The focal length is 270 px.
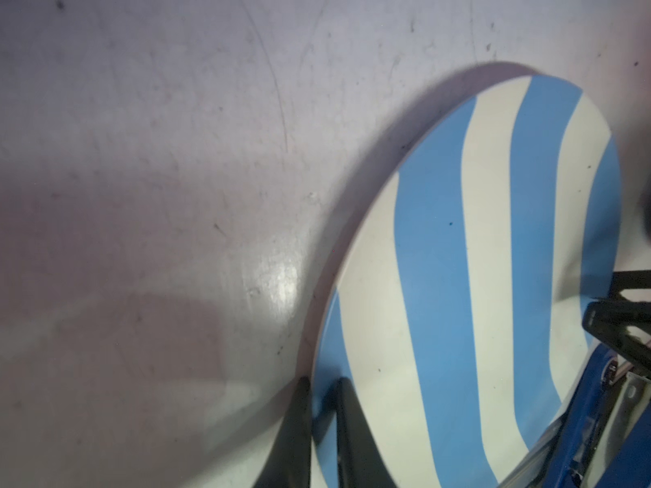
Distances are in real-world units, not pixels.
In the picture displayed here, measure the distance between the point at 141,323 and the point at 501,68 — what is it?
0.473 ft

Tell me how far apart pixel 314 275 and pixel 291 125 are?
43 mm

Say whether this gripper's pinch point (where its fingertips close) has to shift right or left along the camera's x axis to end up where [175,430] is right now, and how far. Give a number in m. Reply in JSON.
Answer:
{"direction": "left", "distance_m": 0.042}

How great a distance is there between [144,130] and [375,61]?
6.5cm

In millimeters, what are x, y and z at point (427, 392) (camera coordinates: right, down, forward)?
(45, 62, 123)

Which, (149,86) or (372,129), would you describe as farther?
(372,129)

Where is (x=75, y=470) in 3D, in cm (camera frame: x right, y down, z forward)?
(-6.5, 5.5, 7.1)

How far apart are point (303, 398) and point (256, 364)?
1.8cm

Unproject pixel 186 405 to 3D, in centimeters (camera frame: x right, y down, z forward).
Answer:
(-4.1, 4.4, 8.0)

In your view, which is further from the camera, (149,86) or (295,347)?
(295,347)

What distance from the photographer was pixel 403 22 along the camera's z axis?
0.08 meters

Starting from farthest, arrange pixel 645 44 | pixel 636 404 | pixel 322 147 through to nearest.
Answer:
pixel 636 404
pixel 645 44
pixel 322 147

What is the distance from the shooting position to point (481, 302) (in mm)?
124

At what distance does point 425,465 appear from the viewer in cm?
13.6

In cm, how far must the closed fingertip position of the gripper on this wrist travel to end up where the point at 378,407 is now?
3.1

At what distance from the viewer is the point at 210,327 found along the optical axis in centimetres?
7.8

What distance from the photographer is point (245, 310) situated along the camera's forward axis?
0.08 meters

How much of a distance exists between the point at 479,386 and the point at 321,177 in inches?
5.17

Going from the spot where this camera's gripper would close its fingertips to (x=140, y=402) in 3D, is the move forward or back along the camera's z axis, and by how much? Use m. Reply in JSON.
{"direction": "back", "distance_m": 0.021}

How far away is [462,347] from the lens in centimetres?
12.6

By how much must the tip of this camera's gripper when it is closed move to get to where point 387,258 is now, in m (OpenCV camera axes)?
(0.023, -0.045, 0.000)

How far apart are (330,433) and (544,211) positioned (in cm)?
13.3

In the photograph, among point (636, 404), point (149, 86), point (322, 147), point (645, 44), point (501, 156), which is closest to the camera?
point (149, 86)

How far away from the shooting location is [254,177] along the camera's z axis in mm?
73

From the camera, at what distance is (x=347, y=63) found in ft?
0.25

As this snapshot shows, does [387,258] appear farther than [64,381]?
Yes

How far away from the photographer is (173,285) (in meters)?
0.07
